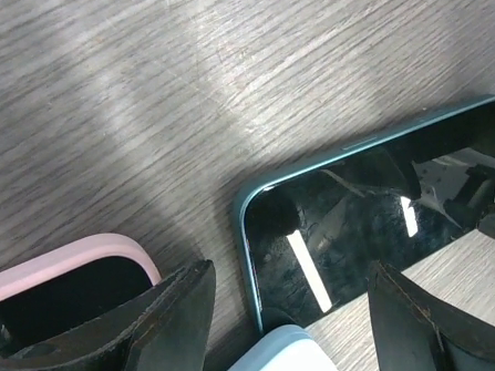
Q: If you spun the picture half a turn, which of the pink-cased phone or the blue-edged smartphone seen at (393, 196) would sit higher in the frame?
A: the pink-cased phone
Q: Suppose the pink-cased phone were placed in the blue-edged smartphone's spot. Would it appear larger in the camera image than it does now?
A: no
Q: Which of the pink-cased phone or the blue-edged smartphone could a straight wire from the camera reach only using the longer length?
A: the blue-edged smartphone
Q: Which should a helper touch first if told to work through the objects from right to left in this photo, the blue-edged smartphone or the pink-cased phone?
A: the blue-edged smartphone
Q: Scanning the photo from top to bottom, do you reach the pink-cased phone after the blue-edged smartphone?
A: yes
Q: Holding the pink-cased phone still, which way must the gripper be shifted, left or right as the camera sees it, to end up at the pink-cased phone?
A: left
